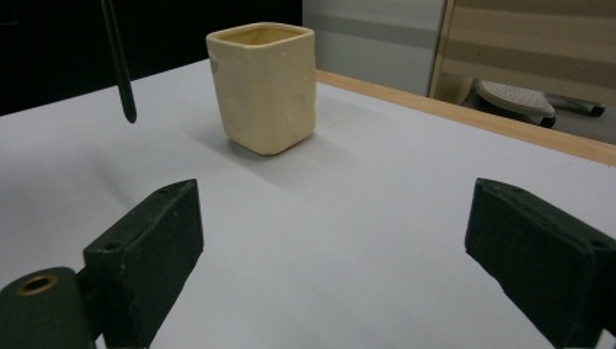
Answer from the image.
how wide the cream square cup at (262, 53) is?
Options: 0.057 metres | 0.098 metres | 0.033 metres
0.098 metres
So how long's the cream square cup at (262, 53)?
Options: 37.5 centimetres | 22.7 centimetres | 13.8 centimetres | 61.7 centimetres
13.8 centimetres
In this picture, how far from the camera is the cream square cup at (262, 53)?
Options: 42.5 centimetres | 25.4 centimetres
25.4 centimetres
